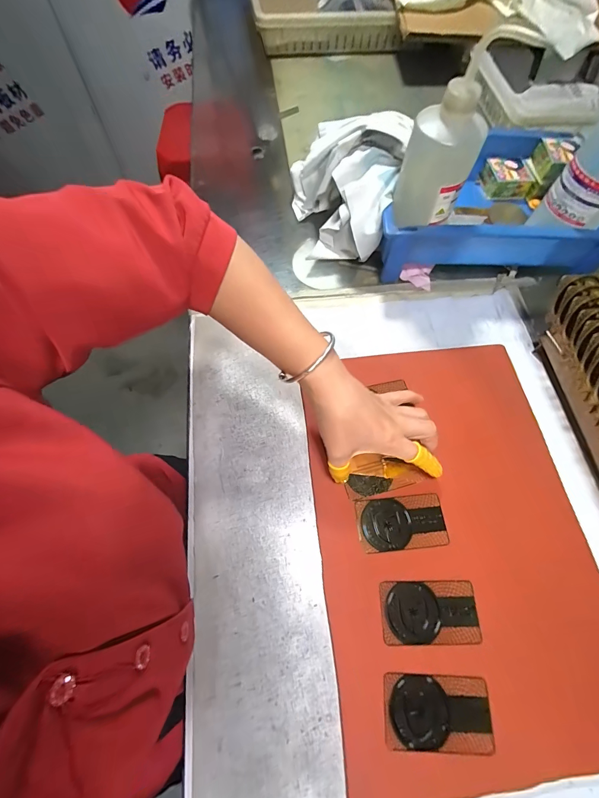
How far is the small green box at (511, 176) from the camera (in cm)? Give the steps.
Edges: (479, 178), (536, 178)
Actual size ≈ 8.2 cm
Apparent size = 536 - 479 = 57 px
Focal length ≈ 340 px
Depth = focal length × actual size / apparent size = 340 × 8.2 / 57 = 48.9 cm
